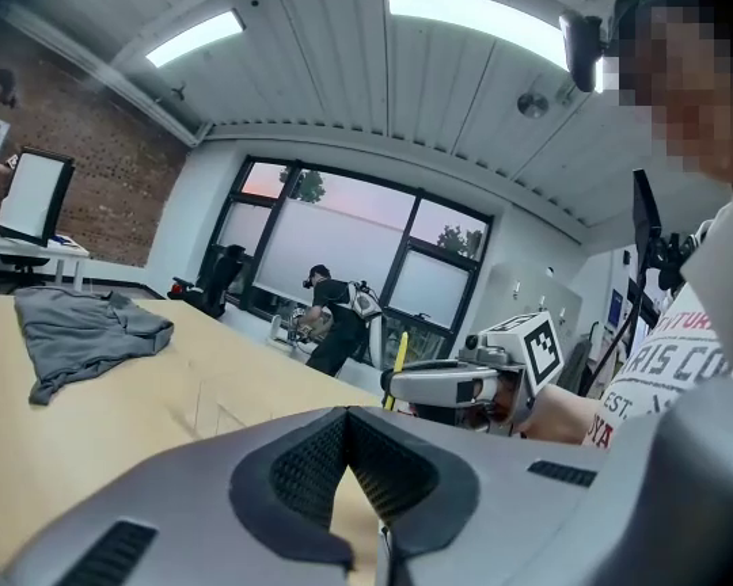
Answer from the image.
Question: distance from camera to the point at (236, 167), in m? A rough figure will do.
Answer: 2.6 metres

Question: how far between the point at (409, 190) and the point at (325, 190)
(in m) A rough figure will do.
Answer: 1.1 metres

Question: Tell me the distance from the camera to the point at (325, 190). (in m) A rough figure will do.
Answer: 2.6 metres

